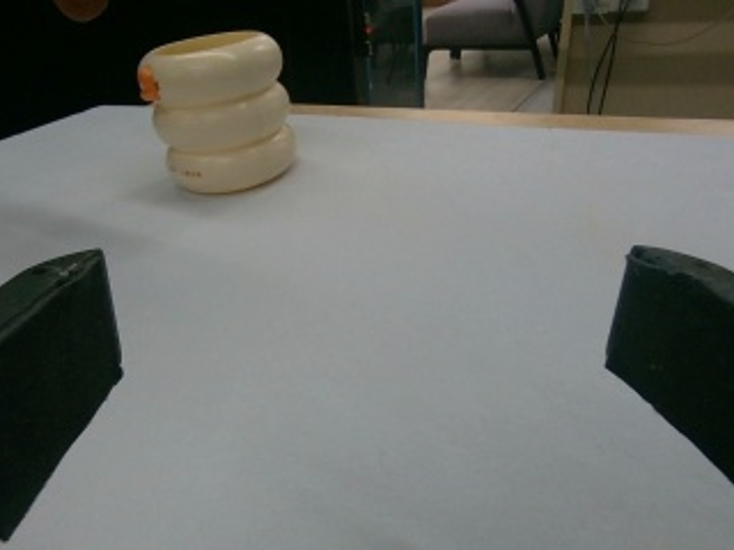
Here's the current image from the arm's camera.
how wide would u say the cup is
Use a full sentence.

From the image, the width of the cup is estimated at 9.9 cm.

I'd like the distance from the camera to the cup. Use a full sentence.

The camera is separated from the cup by 34.0 cm.

